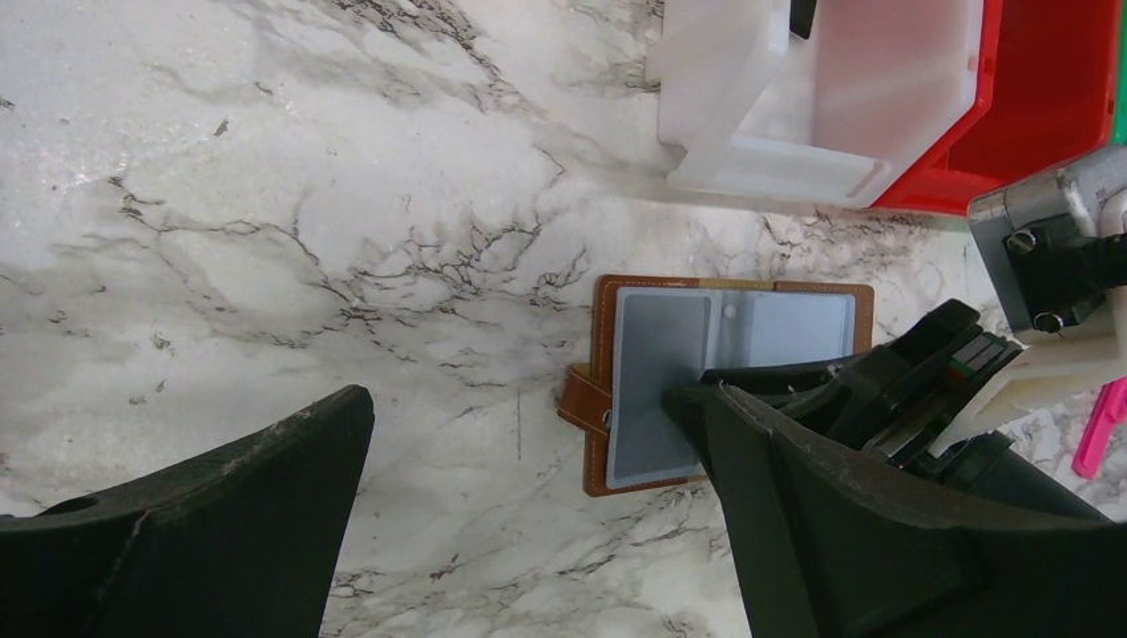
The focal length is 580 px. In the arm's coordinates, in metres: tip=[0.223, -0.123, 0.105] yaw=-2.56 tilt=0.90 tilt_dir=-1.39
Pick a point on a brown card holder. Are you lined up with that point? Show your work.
Brown card holder: pixel (585, 402)
Going straight down, the gripper lands at: (445, 358)
Error right in the picture ≈ 0.061 m
Error up in the picture ≈ -0.022 m
Picture right, in the arm's axes = (cos(yaw), sin(yaw)) = (cos(-2.56), sin(-2.56)) = (-0.836, -0.549)
Picture up, in the arm's axes = (-sin(yaw), cos(yaw)) = (0.549, -0.836)
Move = error right · picture right + error up · picture up = 0.061 · (-0.836, -0.549) + (-0.022) · (0.549, -0.836) = (-0.063, -0.015) m
New position = tip + move = (0.223, -0.123) + (-0.063, -0.015) = (0.160, -0.138) m
Distance to move = √((-0.063)² + (-0.015)²) = 0.065 m
Lined up (within 0.02 m)? 0.065 ≥ 0.02, so no
